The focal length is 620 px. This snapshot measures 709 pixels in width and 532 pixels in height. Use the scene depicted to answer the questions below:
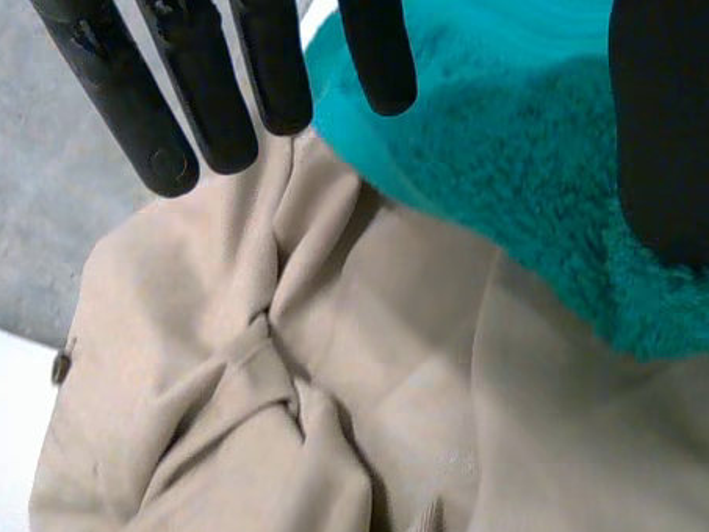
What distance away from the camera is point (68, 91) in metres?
0.513

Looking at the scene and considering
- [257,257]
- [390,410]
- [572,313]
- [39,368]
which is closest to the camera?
[572,313]

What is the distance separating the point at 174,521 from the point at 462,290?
0.125 m

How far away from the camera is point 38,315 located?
1.862 feet

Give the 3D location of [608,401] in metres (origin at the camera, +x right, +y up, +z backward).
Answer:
(0.046, -0.025, -0.113)

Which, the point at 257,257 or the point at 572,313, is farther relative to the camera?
the point at 257,257

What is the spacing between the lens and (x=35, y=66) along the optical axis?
0.499m

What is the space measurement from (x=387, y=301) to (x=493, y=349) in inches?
3.82

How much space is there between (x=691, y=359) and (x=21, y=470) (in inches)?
18.17

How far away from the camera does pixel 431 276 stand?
0.205m

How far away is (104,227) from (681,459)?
54.4 cm

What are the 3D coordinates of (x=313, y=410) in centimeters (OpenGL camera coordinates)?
(-1.3, -4.8, -20.5)

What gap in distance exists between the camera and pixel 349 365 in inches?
8.89

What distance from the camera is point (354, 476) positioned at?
163 mm

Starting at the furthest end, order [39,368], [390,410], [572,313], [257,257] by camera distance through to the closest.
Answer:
[39,368], [257,257], [390,410], [572,313]

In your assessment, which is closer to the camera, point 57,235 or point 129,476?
point 129,476

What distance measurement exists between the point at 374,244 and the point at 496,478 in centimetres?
13.7

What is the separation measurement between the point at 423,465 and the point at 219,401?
0.087m

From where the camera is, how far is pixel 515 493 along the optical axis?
0.107m

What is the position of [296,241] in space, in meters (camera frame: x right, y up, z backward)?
(-0.025, 0.011, -0.264)

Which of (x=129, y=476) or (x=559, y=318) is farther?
(x=129, y=476)

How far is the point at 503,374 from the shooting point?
0.401 ft

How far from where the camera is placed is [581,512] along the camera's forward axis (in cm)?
10.2
